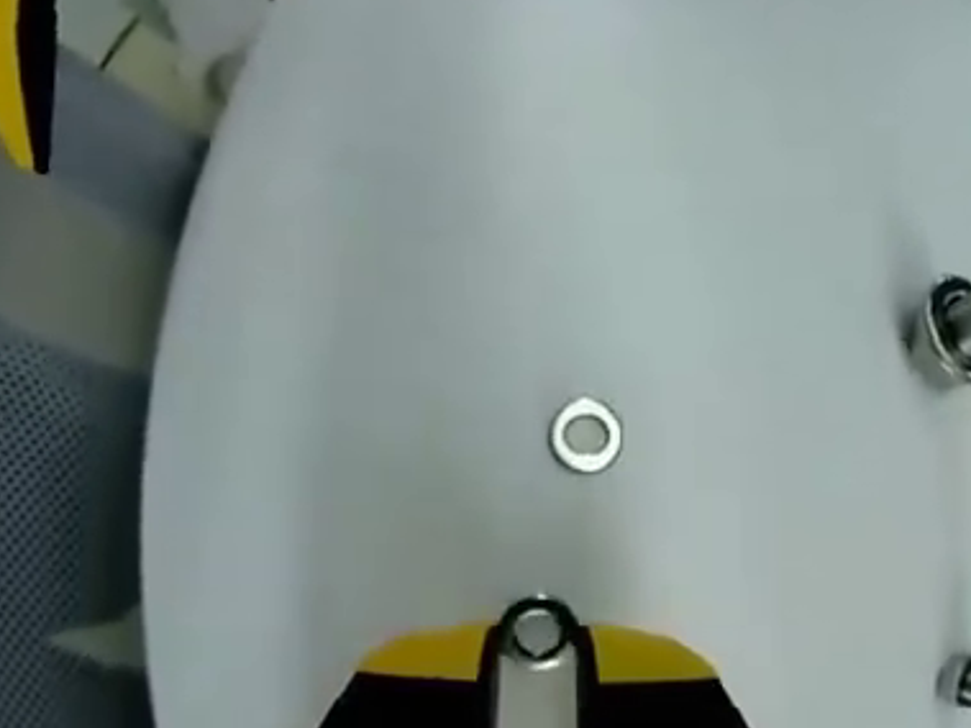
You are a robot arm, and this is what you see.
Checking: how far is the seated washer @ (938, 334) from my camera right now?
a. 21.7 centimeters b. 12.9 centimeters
b
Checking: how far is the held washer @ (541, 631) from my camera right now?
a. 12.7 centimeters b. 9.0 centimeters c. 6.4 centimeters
a
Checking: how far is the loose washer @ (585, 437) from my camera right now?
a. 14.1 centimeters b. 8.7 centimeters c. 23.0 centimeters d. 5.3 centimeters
a
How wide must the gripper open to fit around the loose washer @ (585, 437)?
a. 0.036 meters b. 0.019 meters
b
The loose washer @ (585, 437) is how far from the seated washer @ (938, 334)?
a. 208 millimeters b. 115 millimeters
b
